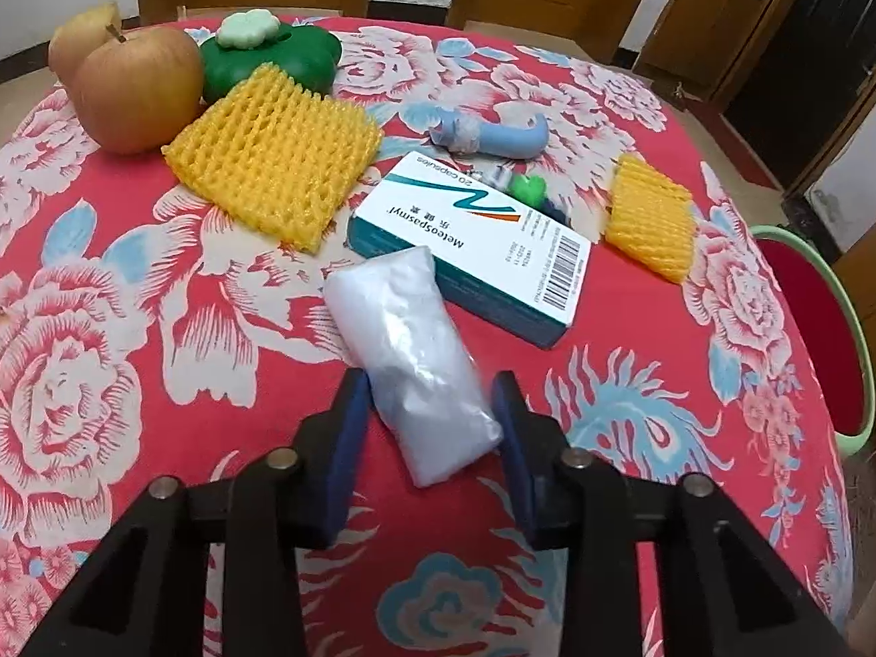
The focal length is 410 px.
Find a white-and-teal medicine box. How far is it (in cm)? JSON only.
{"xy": [475, 248], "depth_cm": 14.9}
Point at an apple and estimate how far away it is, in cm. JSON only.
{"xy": [135, 91], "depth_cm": 13.2}
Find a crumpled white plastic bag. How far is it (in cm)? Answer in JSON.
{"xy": [409, 349], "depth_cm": 11.3}
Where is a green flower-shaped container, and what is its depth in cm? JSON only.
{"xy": [269, 58], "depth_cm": 19.0}
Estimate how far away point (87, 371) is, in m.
0.105
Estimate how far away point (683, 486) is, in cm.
6.3
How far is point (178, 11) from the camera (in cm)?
133.3
